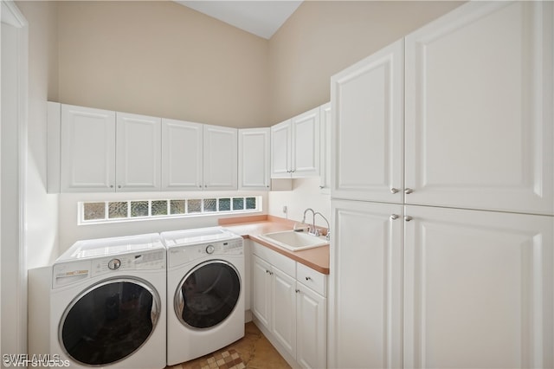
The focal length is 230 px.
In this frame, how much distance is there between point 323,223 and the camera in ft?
7.56

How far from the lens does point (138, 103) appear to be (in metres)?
2.36

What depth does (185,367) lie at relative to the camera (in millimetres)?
1800

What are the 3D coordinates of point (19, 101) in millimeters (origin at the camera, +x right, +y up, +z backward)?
(-1542, 495, -1372)

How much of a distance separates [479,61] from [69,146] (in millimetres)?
2569

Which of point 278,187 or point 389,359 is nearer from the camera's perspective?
point 389,359

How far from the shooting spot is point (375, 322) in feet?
3.68

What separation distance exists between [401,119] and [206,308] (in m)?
1.98

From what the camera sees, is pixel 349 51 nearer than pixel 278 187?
Yes

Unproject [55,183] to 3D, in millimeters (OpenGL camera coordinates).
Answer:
(-1714, 10, -1775)

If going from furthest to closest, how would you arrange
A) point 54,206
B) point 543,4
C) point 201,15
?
point 201,15 → point 54,206 → point 543,4

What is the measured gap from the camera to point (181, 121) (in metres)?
2.30

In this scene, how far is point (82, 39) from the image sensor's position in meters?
2.11

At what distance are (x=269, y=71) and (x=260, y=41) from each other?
0.42 m

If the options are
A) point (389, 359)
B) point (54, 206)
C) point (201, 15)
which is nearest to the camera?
point (389, 359)

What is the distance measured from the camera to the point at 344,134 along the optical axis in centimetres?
130

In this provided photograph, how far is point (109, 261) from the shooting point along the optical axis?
1.60 meters

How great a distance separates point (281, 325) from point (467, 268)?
1456 mm

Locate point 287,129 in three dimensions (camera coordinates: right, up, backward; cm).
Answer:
(11, 55, -229)

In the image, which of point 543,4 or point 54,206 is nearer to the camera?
point 543,4

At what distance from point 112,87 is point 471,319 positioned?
3062 mm

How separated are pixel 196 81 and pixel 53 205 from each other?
1.84 meters

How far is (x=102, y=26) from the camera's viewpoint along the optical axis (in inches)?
86.8
